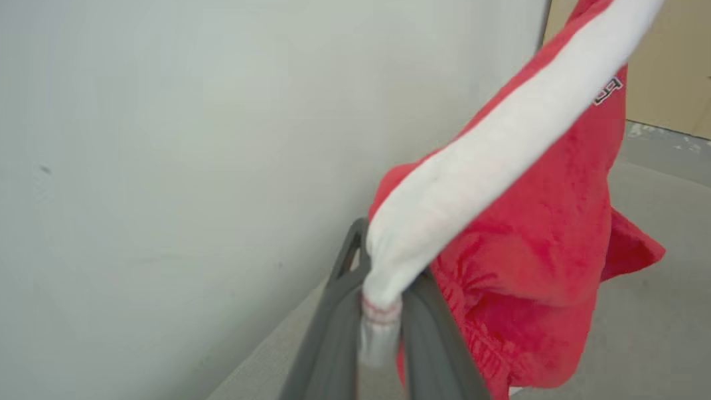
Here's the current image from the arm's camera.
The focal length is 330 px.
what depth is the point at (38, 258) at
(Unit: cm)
32.1 cm
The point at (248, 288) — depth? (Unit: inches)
20.6 in
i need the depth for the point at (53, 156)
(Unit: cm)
29.1 cm
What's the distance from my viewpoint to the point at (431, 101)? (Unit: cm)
60.2 cm
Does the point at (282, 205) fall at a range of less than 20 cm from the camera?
No
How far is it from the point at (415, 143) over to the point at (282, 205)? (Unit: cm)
29.3 cm
